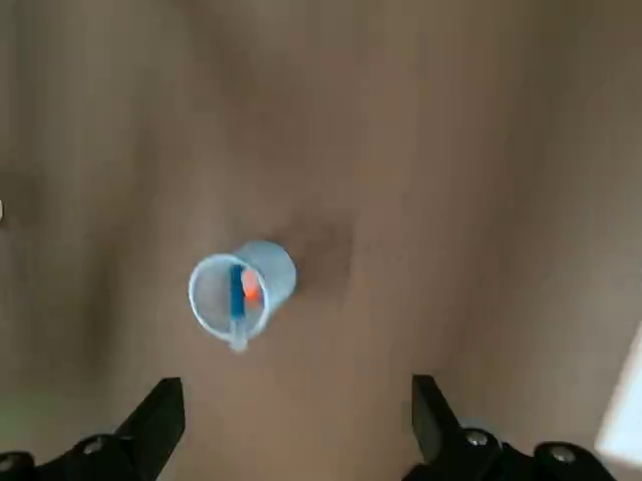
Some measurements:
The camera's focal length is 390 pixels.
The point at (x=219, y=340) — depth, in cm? The depth is 52.3 centimeters.
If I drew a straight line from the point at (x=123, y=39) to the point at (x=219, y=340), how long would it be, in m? Straight line: 0.400 meters.
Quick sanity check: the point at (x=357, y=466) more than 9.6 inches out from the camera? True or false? true
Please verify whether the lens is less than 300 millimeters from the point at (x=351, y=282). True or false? false
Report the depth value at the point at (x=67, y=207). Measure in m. Somewhere near 0.546 meters.
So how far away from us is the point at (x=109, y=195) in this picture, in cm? Close to 52.4 centimeters.
